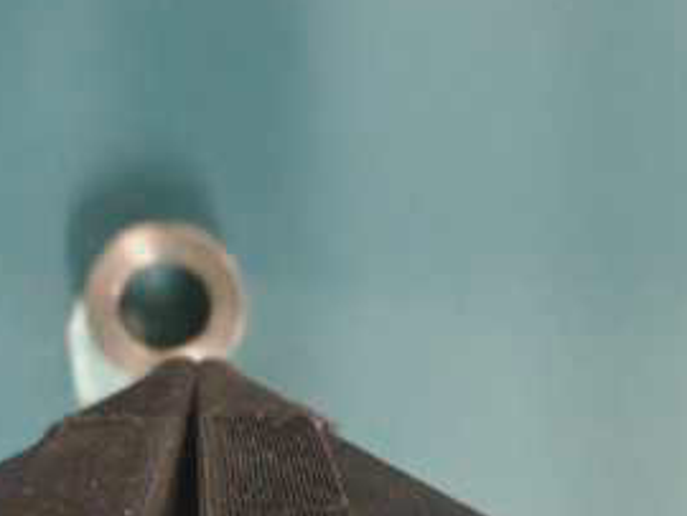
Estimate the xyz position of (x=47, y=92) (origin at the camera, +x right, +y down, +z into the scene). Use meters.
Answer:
(-0.044, -0.025, 0.239)

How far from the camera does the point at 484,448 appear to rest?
0.809 ft

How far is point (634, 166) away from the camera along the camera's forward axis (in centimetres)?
24.9

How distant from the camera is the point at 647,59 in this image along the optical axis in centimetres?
24.9

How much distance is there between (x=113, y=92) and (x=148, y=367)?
41 mm

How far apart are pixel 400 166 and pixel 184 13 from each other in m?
0.039

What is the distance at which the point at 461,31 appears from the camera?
246 millimetres

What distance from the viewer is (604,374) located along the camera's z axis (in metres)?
0.251

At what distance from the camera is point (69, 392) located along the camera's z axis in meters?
0.241

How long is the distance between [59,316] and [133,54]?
0.041m

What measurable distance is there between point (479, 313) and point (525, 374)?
0.039 ft

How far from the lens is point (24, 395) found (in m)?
0.239

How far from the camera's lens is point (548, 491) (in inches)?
9.78

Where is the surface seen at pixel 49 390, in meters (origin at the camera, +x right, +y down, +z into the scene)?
(-0.044, 0.020, 0.240)

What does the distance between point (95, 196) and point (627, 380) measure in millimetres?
86

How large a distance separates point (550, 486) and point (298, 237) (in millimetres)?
54

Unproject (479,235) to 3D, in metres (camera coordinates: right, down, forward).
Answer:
(0.020, -0.003, 0.246)

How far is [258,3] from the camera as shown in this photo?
9.54 inches
